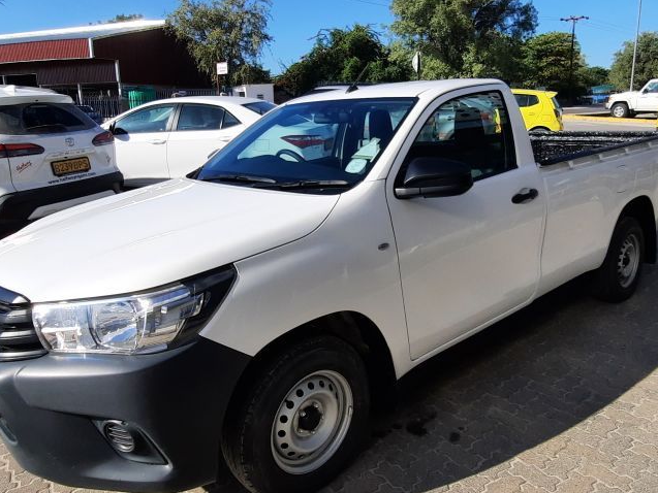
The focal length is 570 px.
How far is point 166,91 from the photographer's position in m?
30.6

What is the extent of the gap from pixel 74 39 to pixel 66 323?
28.6 metres

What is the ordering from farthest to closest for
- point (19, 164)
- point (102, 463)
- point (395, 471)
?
1. point (19, 164)
2. point (395, 471)
3. point (102, 463)

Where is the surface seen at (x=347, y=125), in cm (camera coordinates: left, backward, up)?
(-10, -311, 67)

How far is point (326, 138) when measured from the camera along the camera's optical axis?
3.13 m

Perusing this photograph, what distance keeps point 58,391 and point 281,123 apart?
6.77ft

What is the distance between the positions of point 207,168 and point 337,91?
94cm

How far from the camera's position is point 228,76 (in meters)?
33.1

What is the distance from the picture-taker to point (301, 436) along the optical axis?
8.12 feet

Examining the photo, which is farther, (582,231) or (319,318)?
(582,231)

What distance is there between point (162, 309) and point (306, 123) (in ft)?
5.74

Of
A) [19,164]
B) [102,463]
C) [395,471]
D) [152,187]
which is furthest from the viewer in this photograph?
[19,164]

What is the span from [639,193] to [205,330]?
12.5 feet

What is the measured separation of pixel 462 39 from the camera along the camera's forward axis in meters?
39.9

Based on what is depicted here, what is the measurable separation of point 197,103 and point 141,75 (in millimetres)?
23832

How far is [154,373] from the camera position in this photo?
6.32 ft

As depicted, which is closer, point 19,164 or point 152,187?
point 152,187

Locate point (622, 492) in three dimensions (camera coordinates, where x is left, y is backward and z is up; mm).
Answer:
(-1280, -2537, -1074)

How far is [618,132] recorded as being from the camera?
5306mm

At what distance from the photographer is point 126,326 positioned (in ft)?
6.49

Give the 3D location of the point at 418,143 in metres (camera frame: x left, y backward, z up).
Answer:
(-0.46, -2.91, 0.53)

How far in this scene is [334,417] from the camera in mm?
2570

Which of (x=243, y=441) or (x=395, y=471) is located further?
(x=395, y=471)
